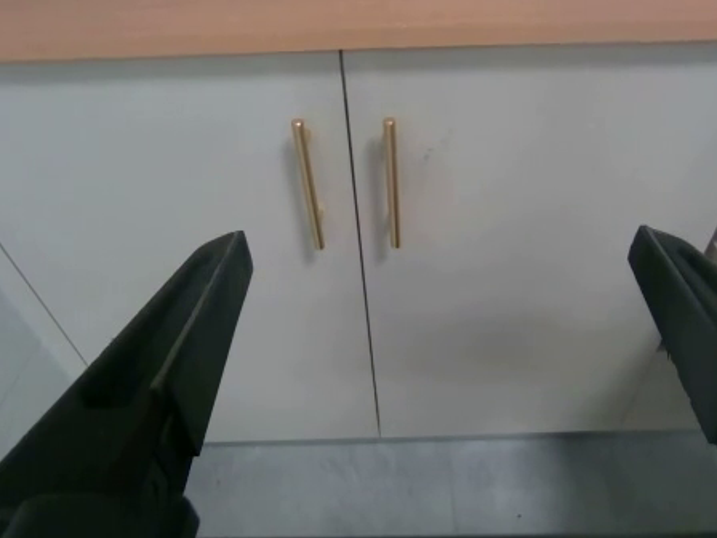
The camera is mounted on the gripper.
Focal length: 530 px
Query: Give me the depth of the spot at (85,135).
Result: 508 mm
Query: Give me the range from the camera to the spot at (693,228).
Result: 561 mm
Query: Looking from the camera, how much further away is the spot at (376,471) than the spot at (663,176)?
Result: 462 mm
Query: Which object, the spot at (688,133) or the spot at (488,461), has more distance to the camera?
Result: the spot at (488,461)
